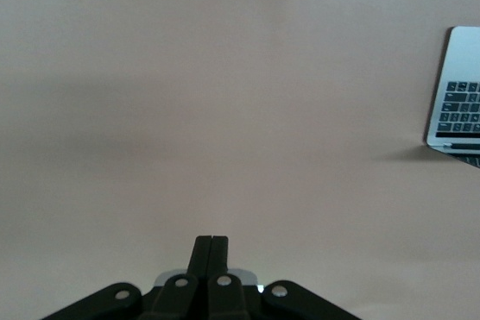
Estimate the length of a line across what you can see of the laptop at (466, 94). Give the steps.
Actual size ≈ 23.5 cm
Endpoints: (466, 27), (466, 161)
Apparent size = 161 - 27 = 134 px
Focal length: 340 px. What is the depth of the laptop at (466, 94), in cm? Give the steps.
Distance = focal length × actual size / apparent size = 340 × 23.5 / 134 = 59.6 cm
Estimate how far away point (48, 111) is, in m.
0.570
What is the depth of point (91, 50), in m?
0.541
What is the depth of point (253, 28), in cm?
53.8
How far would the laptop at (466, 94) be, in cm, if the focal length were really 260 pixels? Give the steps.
Distance = focal length × actual size / apparent size = 260 × 23.5 / 134 = 45.6 cm
